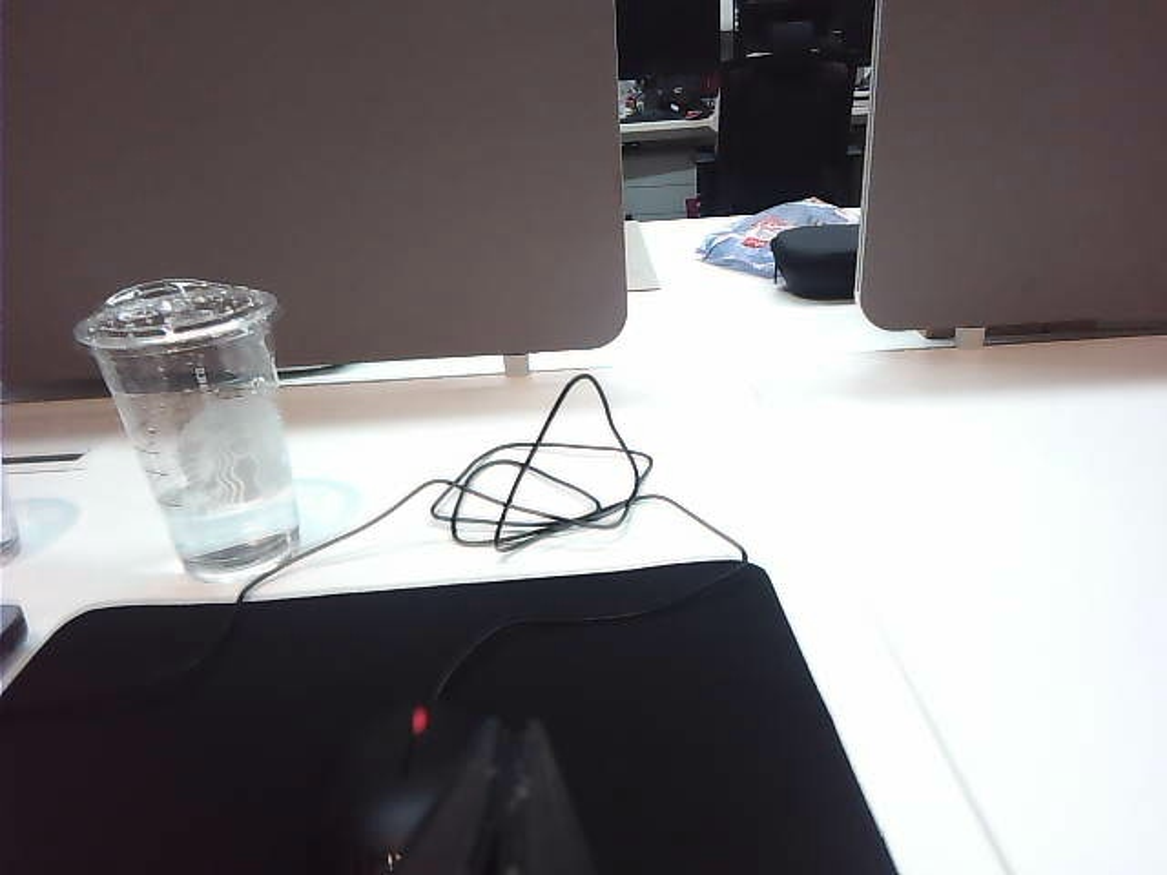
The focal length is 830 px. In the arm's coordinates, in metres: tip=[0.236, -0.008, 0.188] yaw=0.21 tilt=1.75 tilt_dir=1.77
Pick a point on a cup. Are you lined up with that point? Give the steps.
Cup: pixel (179, 347)
Where the gripper would land if lowered straight down: below the image
Error right in the image ≈ -0.197 m
Error up in the image ≈ 0.307 m
Image right, in the arm's axes = (cos(yaw), sin(yaw)) = (cos(0.21), sin(0.21)) = (0.978, 0.208)
Image up, in the arm's axes = (-sin(yaw), cos(yaw)) = (-0.208, 0.978)
Move = error right * image right + error up * image up = -0.197 * (0.978, 0.208) + 0.307 * (-0.208, 0.978) = (-0.257, 0.259) m
Target = tip + move = (0.236, -0.008) + (-0.257, 0.259) = (-0.021, 0.251) m
Distance to move = sqrt((-0.257)^2 + 0.259^2) = 0.365 m
Lined up (within 0.02 m)? 0.365 >= 0.02, so no
